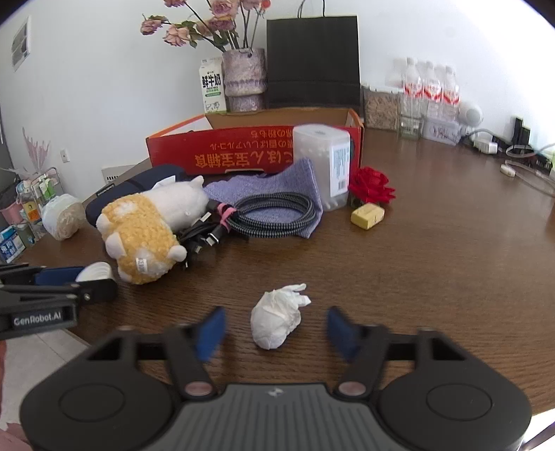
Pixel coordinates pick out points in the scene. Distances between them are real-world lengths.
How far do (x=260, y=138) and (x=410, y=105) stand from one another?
495mm

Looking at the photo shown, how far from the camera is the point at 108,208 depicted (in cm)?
20.8

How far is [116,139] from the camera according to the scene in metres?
1.046

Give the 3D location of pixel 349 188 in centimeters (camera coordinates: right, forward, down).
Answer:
(8.0, 28.1, -4.1)

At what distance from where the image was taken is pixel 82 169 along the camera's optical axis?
1222 millimetres

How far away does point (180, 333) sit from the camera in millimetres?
81

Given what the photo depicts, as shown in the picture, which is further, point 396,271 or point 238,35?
point 238,35

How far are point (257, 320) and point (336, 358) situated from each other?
0.055m

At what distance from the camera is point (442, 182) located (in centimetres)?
35.0

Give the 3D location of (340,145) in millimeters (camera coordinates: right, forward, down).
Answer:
(63, 251, -81)

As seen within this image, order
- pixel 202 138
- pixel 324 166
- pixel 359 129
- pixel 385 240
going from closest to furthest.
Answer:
pixel 385 240
pixel 324 166
pixel 359 129
pixel 202 138

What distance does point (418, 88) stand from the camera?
599 millimetres

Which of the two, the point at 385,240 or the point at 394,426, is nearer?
the point at 394,426

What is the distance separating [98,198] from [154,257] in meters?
0.177

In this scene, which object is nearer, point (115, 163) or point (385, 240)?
point (385, 240)

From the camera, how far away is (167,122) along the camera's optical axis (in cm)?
94.1

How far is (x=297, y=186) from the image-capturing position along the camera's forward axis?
293 millimetres

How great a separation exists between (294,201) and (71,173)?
1.684 m

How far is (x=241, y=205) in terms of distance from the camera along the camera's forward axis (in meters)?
0.282

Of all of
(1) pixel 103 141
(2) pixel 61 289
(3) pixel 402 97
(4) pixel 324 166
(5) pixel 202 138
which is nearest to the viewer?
(2) pixel 61 289

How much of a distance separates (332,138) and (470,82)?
2.397ft

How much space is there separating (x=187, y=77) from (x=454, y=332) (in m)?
1.027

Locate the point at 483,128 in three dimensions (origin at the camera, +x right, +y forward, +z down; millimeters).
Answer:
(655, 601, -330)
